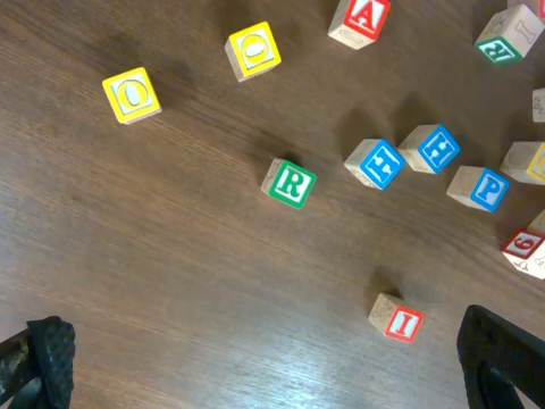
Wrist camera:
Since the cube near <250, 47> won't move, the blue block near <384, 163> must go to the left in the image to meet it.
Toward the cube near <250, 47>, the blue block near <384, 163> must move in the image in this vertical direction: up.
